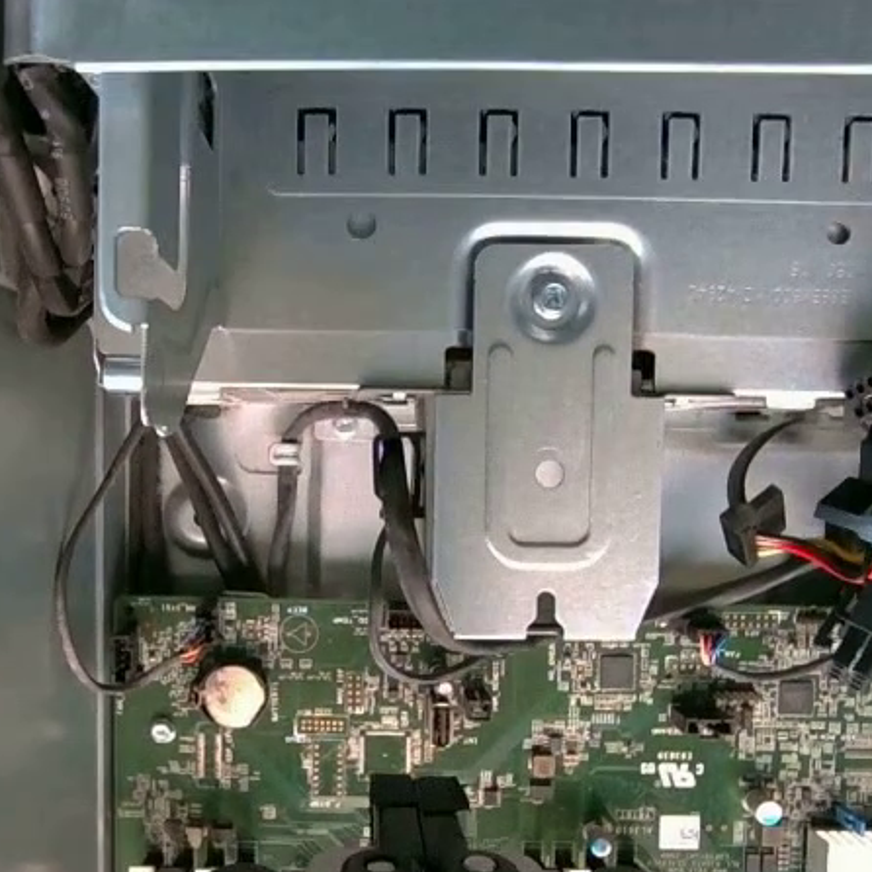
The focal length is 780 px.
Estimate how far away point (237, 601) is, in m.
0.248
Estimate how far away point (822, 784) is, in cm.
24.8
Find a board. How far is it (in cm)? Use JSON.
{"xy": [501, 740], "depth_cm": 24.9}
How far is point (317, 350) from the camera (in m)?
0.164
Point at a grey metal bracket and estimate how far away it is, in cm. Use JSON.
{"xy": [548, 442], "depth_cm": 16.2}
